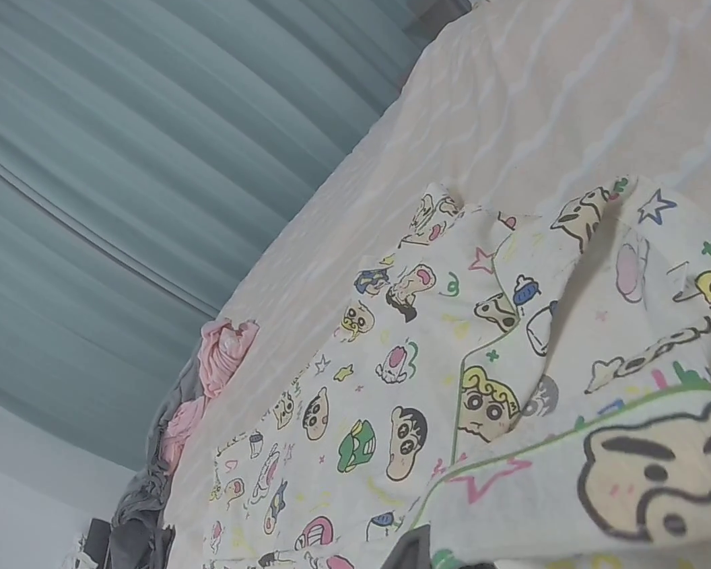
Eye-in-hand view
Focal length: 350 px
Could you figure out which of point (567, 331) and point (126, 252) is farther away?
The farther one is point (126, 252).
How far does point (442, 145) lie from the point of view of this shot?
It's roughly 48.7 centimeters from the lens.
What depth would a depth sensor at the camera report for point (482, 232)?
24.3 centimeters.
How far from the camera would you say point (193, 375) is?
It's roughly 78.7 centimeters from the lens.
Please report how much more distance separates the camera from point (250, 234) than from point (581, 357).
It's 147.6 centimeters farther away.
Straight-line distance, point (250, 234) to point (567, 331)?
160.1 centimeters
